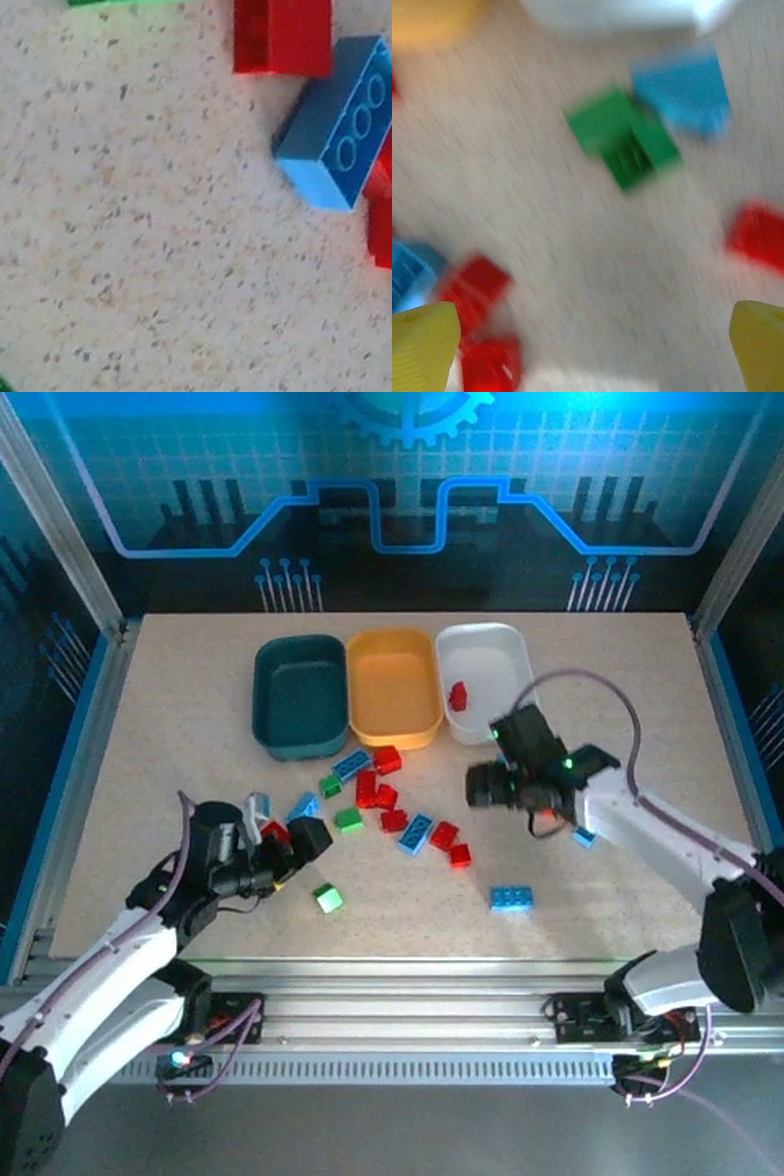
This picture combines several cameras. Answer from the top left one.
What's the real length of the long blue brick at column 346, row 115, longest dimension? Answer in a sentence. Measured end to end, the long blue brick at column 346, row 115 is approximately 6.8 centimeters.
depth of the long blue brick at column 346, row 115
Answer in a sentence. The range from the camera to the long blue brick at column 346, row 115 is 25.0 centimeters.
